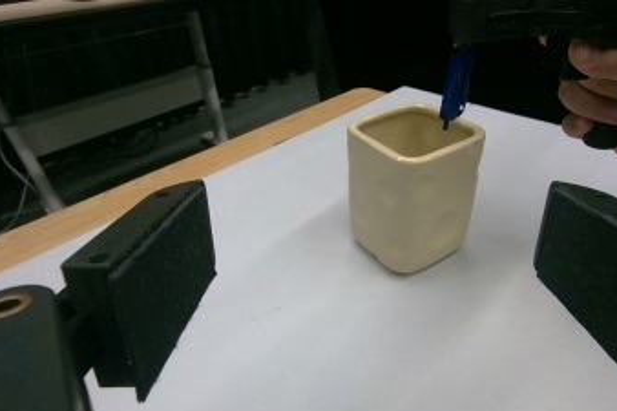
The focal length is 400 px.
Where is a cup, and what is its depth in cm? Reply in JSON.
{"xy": [415, 159], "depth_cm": 25.4}
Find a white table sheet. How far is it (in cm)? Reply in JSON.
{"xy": [334, 349], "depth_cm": 27.0}
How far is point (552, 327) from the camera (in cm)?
27.4
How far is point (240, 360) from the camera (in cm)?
26.7
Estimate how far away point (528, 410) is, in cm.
22.9
